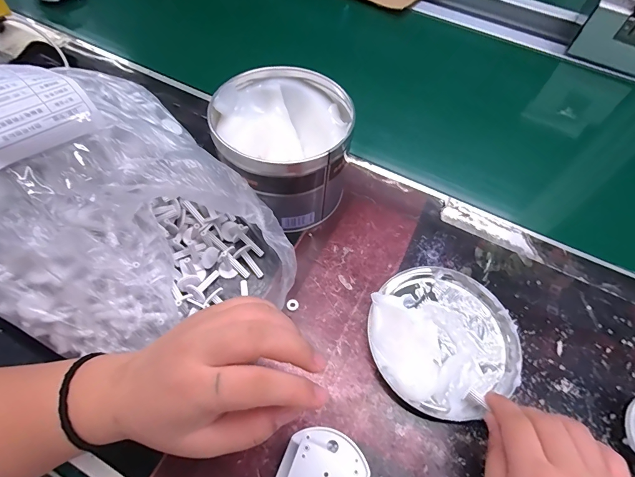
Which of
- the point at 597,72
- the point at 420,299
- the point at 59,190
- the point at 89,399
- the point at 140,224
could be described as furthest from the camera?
the point at 597,72

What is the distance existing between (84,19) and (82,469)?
0.704 meters

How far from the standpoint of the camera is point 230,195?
0.270 metres

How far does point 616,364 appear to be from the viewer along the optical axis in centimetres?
30.8

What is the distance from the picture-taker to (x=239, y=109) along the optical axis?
0.343m

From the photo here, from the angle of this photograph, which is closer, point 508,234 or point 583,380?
point 583,380

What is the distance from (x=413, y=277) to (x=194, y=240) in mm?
214

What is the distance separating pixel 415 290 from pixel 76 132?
304mm

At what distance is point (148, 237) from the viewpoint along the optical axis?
0.969 feet

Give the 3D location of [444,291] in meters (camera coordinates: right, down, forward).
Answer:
(0.122, 0.051, 0.334)

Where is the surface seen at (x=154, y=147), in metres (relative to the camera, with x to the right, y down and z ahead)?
(-0.124, -0.069, 0.264)

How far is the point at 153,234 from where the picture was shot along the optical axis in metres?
0.298

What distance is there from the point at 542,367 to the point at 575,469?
0.116 m

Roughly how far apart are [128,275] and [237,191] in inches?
4.12

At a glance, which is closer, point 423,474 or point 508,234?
point 423,474

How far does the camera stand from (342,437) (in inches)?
9.61

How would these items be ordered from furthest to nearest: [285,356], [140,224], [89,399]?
[140,224]
[89,399]
[285,356]

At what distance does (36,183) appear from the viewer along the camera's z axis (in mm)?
232

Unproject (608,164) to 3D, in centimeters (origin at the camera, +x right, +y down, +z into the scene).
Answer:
(59.3, -15.1, 70.7)

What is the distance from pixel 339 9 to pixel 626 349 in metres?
0.727

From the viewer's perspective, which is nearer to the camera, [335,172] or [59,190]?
[59,190]

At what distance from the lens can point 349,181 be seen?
39.9cm

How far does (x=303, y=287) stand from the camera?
0.329 m
